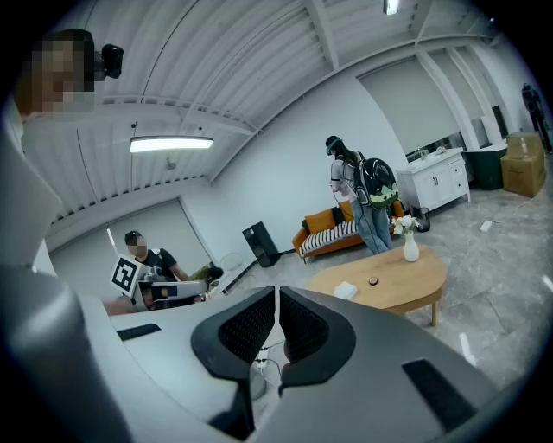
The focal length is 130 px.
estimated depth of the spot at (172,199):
260.4 cm
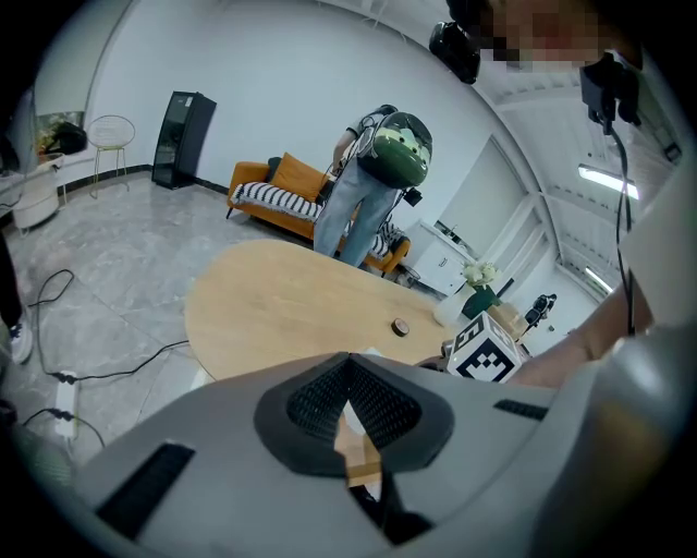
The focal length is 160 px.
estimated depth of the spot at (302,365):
8.8 cm
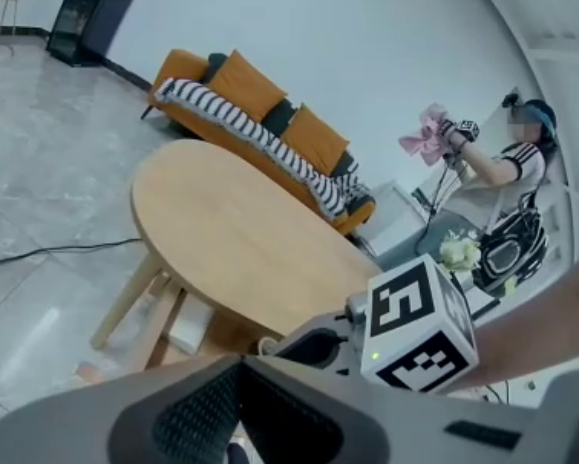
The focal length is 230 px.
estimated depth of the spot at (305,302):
38.9 cm
